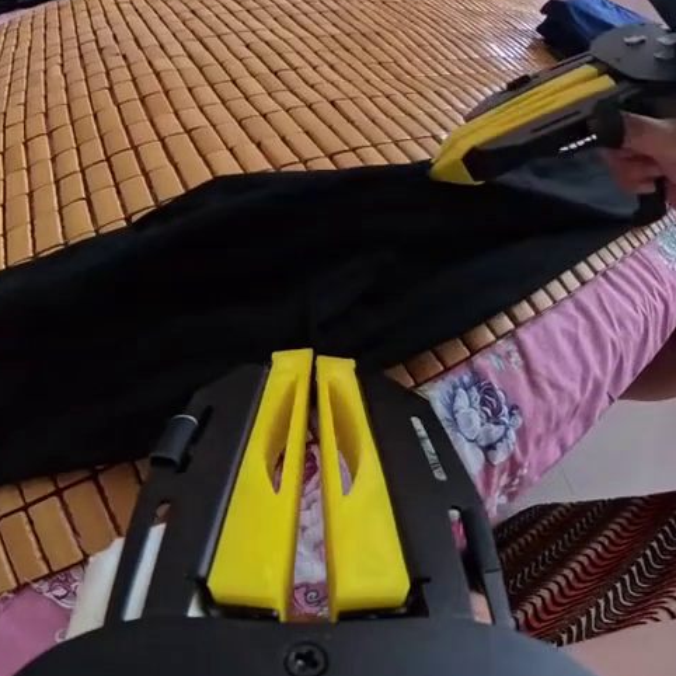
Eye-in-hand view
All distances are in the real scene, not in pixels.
Input: How far are pixel column 291, row 100 and pixel column 307, row 568 from each other?
Output: about 41.1cm
Input: Is a bed visible?
Output: yes
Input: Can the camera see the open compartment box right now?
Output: no
Input: Which one is deeper in the image, pixel column 184, row 507 or pixel column 303, row 586?
Output: pixel column 303, row 586
